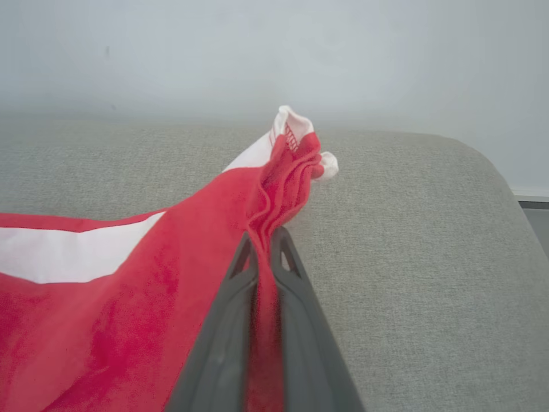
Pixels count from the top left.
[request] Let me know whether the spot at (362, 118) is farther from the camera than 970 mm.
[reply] No.
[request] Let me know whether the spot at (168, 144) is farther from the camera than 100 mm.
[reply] Yes.
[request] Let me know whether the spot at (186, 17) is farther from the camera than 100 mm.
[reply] Yes.
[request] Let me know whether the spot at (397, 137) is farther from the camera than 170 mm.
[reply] Yes.
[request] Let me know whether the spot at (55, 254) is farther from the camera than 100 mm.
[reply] Yes.
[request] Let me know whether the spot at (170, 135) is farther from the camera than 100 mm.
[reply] Yes.
